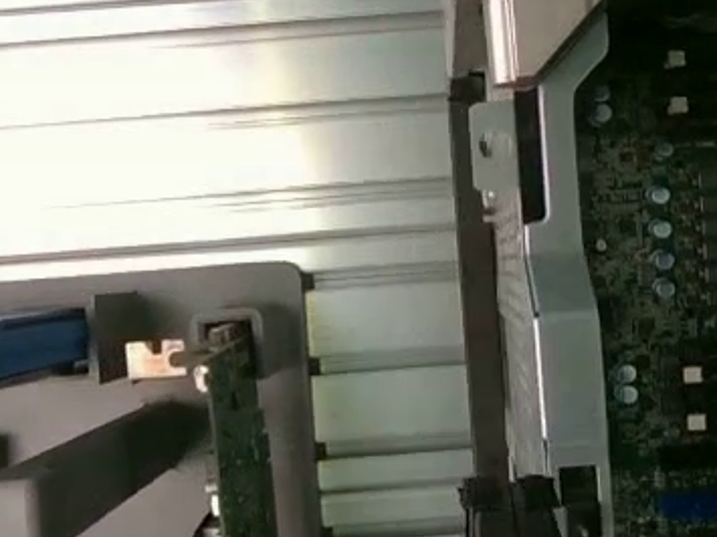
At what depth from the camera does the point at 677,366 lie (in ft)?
1.10

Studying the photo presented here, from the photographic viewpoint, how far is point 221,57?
15.03 inches

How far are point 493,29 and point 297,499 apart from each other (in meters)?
0.25

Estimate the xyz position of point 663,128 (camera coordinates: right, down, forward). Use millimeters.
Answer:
(135, -62, 337)

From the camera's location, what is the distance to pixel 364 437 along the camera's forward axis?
0.38 m

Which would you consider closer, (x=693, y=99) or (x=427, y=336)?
(x=693, y=99)

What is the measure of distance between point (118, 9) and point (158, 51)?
28 mm

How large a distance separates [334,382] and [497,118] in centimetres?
19.3

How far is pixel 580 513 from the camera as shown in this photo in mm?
200

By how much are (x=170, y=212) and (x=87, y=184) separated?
0.04m

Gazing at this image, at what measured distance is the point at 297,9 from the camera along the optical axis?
0.38 meters

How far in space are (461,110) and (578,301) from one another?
166 millimetres

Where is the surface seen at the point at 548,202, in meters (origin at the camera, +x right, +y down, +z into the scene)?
(0.052, -0.018, 0.214)

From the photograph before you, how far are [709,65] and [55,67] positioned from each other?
0.30 m

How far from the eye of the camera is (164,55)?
1.263 feet

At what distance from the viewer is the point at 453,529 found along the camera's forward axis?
37.1 cm

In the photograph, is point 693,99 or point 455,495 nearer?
point 693,99

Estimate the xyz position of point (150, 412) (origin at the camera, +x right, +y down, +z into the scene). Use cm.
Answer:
(-8.9, 6.2, 36.0)

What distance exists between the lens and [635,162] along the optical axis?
0.34m

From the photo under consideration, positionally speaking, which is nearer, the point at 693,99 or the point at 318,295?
the point at 693,99

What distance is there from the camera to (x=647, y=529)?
342 millimetres
